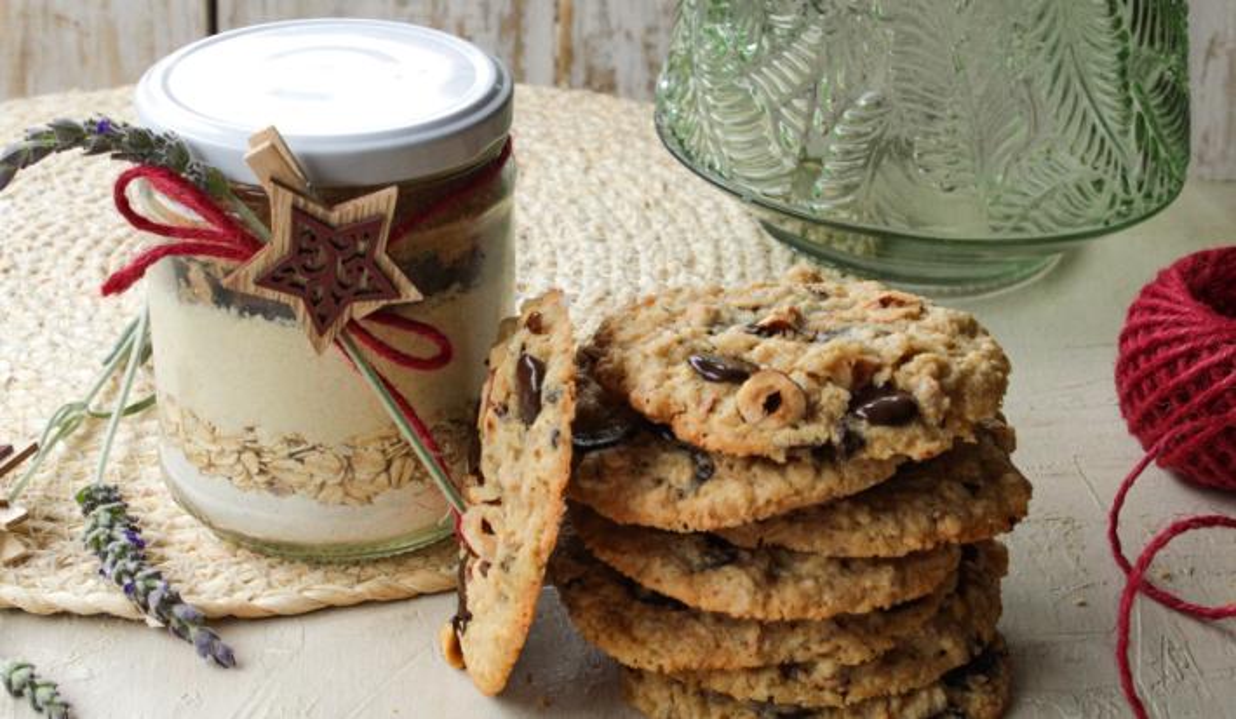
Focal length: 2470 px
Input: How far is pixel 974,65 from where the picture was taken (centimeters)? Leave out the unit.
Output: 67.7
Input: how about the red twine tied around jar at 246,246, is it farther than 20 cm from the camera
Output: yes
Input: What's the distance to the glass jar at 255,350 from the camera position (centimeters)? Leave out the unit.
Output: 53.2
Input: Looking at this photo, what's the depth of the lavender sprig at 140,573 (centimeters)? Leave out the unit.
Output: 54.9
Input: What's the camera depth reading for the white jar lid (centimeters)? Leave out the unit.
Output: 52.8
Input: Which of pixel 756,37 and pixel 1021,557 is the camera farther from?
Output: pixel 756,37
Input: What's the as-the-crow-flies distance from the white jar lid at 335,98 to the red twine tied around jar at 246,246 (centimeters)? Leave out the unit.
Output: 3.8
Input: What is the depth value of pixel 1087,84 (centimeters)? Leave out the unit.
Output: 68.3
